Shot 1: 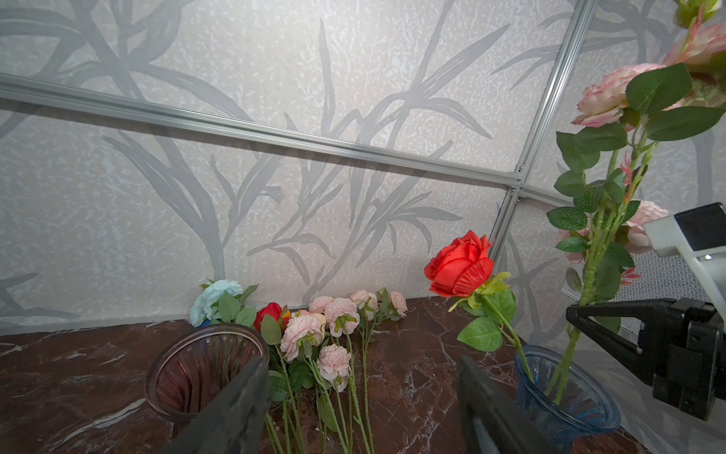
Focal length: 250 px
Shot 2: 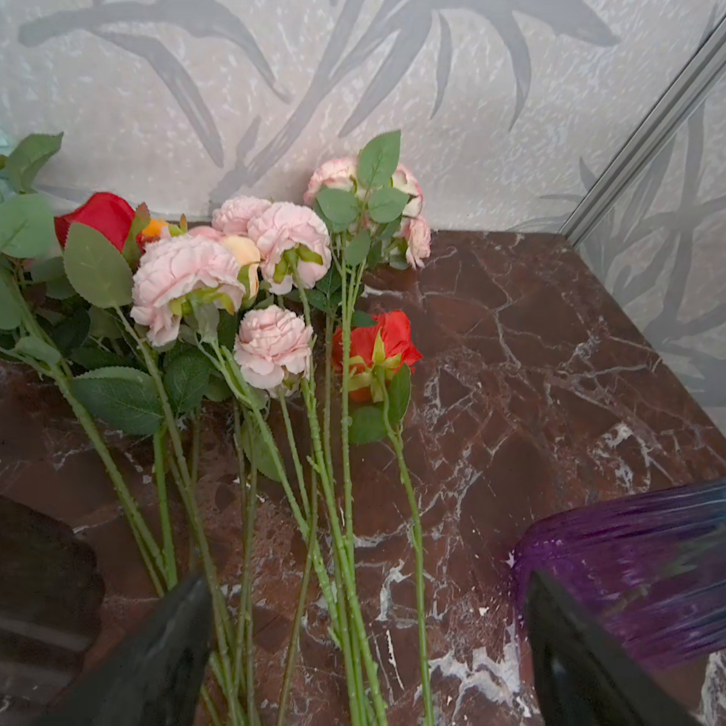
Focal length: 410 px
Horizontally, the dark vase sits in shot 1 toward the right.
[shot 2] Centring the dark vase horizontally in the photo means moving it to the left.
